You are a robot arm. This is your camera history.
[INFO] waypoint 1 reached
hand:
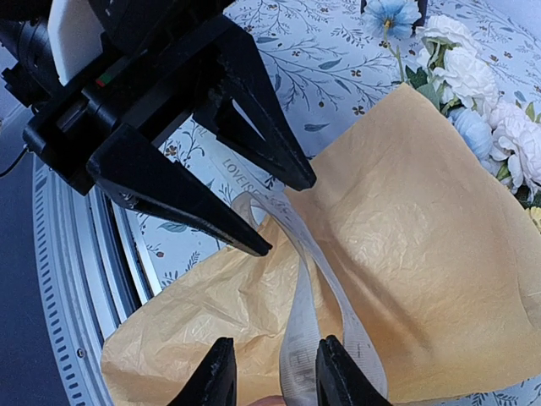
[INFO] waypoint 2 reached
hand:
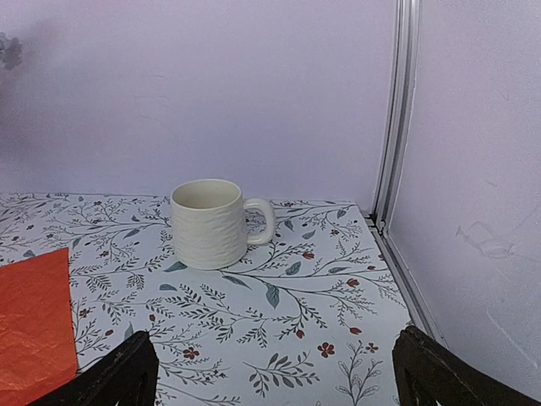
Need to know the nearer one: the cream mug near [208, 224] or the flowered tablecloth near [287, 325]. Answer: The flowered tablecloth.
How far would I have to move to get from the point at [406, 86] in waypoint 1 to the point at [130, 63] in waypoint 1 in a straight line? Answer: ~21.0 cm.
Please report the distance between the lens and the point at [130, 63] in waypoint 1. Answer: ~8.8 cm.
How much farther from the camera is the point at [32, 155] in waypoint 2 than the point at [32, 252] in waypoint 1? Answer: 19.0 cm.
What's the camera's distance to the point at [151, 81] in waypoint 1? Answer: ~9.0 cm.
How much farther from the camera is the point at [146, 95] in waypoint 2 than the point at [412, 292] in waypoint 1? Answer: 29.4 cm.
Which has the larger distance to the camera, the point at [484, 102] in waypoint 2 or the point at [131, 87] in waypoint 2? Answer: The point at [131, 87] in waypoint 2.
